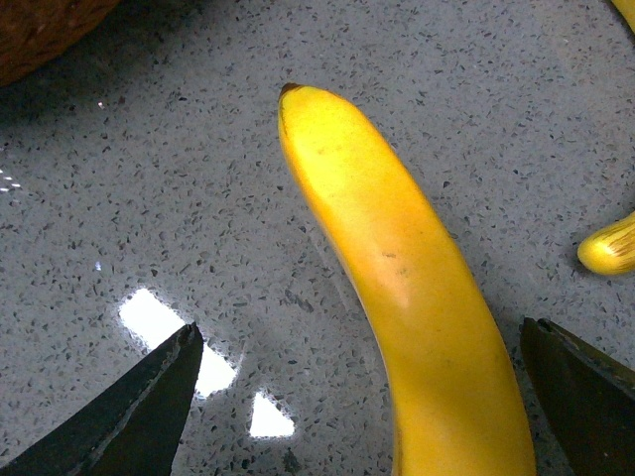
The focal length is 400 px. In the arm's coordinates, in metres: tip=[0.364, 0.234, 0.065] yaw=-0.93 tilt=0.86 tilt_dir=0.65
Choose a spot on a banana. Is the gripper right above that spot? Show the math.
Banana: at (397, 268)
Where the gripper would land: (340, 345)
Offset right in the image ≈ 0.013 m
Offset up in the image ≈ 0.018 m
Image right, in the arm's axes = (cos(yaw), sin(yaw)) = (cos(-0.93), sin(-0.93)) = (0.598, -0.802)
Image up, in the arm's axes = (-sin(yaw), cos(yaw)) = (0.802, 0.598)
Move = offset right · image right + offset up · image up = 0.013 · (0.598, -0.802) + 0.018 · (0.802, 0.598) = (0.022, 0.000) m
Goal = tip + move = (0.364, 0.234) + (0.022, 0.000) = (0.386, 0.234) m
Distance to move = √(0.022² + 0.000²) = 0.022 m
Lined up (within 0.02 m)? 0.022 ≥ 0.02, so no
